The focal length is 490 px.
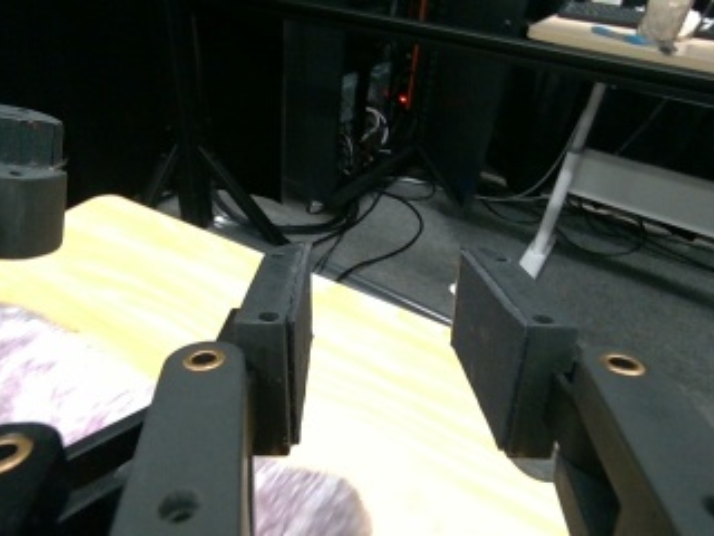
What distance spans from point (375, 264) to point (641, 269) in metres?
0.89

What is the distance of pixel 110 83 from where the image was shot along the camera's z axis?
1.26 meters

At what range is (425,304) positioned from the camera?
1.42m

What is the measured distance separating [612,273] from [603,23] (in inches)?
32.57

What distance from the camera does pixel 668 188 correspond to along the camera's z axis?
136.8 centimetres

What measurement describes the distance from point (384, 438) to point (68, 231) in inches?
16.51

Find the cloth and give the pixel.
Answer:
(10,360)

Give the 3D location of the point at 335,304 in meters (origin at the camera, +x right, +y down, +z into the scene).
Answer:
(-0.020, 0.035, 0.462)

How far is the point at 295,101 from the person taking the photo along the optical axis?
1.48m

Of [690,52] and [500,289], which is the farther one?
[690,52]

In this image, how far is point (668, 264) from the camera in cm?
165.9

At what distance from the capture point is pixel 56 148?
0.16 metres

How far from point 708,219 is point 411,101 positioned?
1101mm

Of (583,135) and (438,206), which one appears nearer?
(583,135)

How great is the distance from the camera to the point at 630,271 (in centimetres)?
161.5

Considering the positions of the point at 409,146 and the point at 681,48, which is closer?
the point at 681,48

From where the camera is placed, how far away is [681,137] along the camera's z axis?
159.2 cm

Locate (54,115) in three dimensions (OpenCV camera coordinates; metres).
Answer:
(-0.750, -0.379, 1.175)
